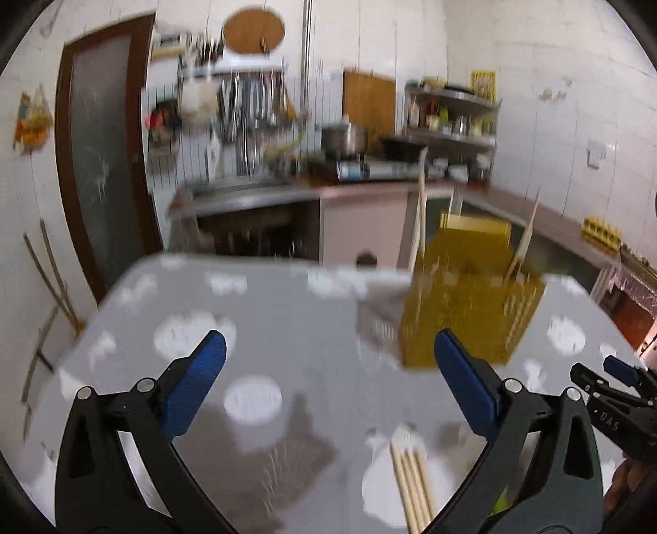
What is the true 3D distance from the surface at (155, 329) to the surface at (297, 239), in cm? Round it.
107 cm
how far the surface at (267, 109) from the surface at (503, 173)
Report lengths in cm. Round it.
170 cm
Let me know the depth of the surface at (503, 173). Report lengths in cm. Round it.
151 cm
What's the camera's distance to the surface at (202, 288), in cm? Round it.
39 cm
